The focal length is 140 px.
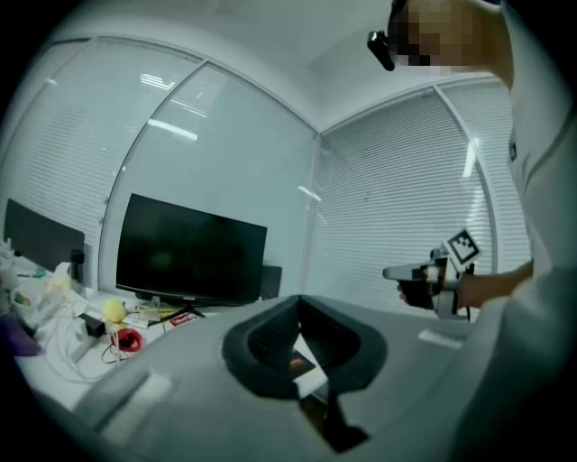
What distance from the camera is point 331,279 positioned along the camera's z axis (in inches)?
33.93

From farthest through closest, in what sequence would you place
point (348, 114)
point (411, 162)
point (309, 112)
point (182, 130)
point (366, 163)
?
point (309, 112)
point (348, 114)
point (366, 163)
point (411, 162)
point (182, 130)

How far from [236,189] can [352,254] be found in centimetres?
79.2

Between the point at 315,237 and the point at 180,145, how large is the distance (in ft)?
3.42

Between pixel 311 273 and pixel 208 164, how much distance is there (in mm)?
980

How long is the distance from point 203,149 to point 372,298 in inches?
48.70

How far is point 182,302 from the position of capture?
0.48 meters

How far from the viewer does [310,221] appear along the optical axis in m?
1.09

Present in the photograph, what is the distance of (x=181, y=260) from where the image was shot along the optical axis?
1.398 ft

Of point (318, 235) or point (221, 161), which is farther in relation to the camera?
point (318, 235)

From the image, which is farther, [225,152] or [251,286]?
[225,152]

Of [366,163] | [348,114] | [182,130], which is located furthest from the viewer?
[348,114]

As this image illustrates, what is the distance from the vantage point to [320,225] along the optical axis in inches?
40.37

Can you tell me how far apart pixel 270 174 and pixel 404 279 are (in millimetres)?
900

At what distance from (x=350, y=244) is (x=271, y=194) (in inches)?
23.83

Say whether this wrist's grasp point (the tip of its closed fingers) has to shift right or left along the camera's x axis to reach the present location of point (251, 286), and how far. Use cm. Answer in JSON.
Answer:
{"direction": "left", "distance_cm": 19.6}

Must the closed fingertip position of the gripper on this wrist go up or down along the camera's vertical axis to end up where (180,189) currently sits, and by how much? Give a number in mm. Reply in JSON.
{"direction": "up", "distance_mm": 255}

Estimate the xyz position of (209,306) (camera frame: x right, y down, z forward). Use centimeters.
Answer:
(-42.1, 39.3, 58.4)

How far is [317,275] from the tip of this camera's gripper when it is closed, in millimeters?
900

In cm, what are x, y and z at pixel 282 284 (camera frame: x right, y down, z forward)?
(-6.4, 39.2, 93.4)

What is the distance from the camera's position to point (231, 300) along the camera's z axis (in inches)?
20.64

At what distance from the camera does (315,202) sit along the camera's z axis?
1.10 m

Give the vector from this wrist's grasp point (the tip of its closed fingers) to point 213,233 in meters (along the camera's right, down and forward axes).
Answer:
(-0.327, -0.040, 0.399)

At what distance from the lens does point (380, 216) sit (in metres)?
0.70

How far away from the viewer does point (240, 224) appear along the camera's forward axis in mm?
585

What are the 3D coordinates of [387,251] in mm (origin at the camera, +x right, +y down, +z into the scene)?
(515, 115, 641)

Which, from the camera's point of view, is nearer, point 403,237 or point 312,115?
point 403,237
